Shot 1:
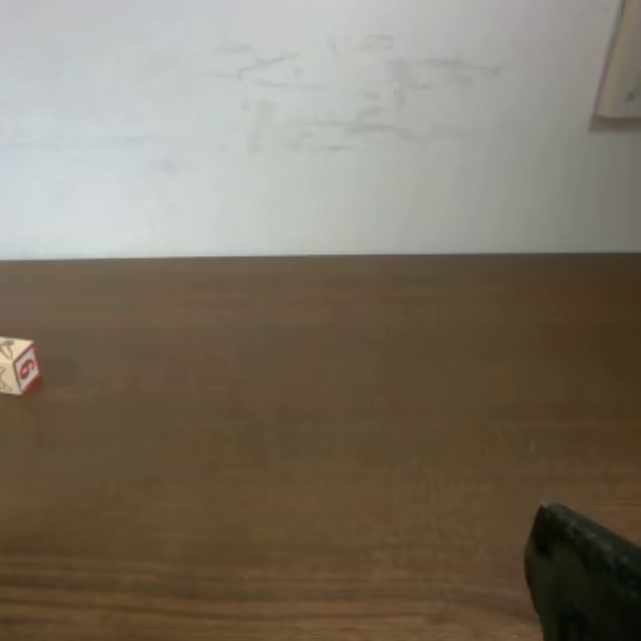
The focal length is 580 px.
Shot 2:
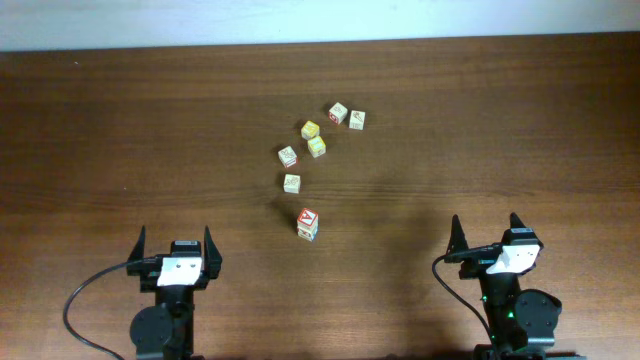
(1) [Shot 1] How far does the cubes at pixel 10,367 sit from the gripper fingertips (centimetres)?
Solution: ~35.4 centimeters
